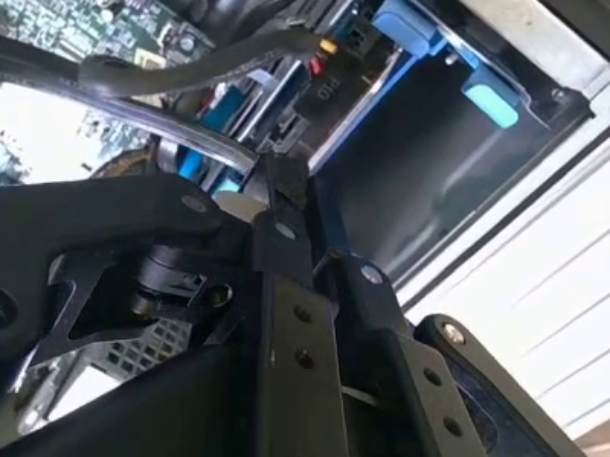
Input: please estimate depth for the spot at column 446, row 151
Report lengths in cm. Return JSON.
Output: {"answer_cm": 23.1}
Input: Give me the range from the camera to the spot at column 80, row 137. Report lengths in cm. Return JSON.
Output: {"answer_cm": 33.2}
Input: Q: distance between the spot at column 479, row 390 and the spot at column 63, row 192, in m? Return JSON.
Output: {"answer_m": 0.077}
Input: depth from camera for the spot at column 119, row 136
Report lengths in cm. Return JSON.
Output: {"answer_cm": 33.3}
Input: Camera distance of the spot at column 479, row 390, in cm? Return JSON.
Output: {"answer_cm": 10.7}
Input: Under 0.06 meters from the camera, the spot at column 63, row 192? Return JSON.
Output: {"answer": false}
